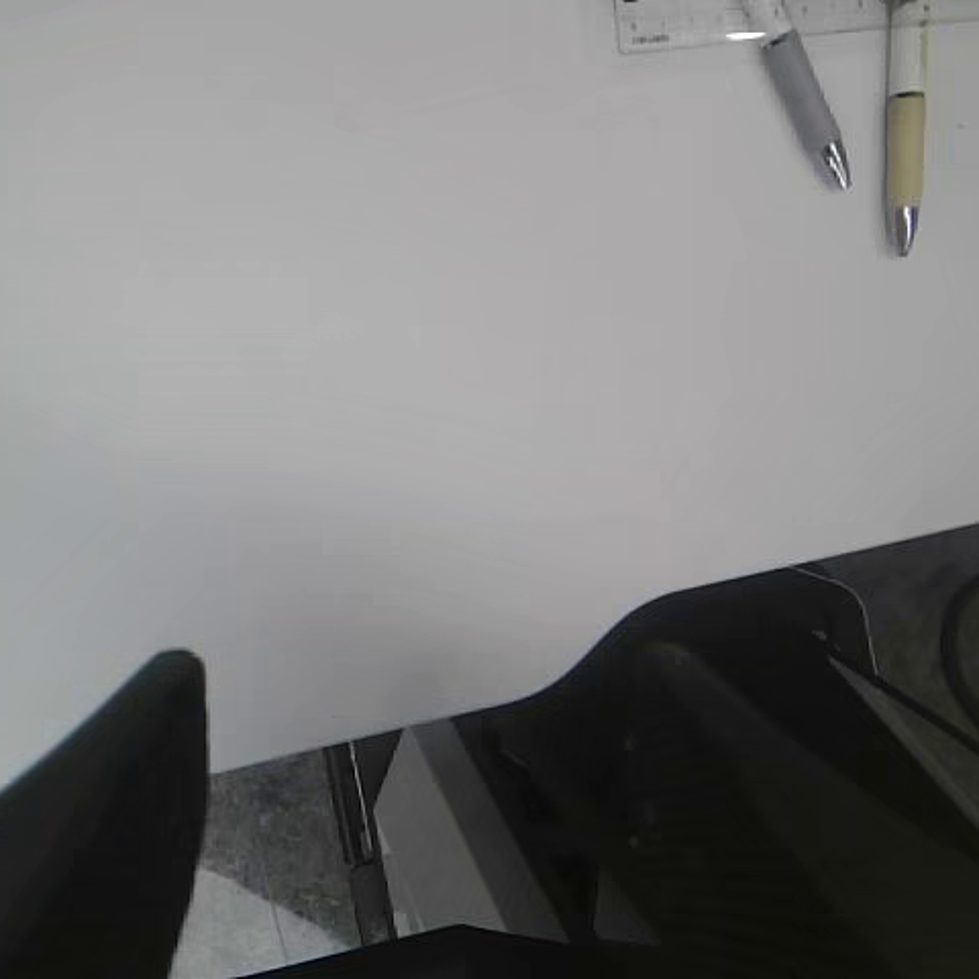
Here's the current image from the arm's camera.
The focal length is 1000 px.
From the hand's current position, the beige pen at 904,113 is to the right.
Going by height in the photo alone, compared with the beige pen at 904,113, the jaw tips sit lower.
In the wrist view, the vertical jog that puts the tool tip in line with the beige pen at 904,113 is 2.3 in up.
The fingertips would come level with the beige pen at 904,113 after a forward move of 10.5 in.
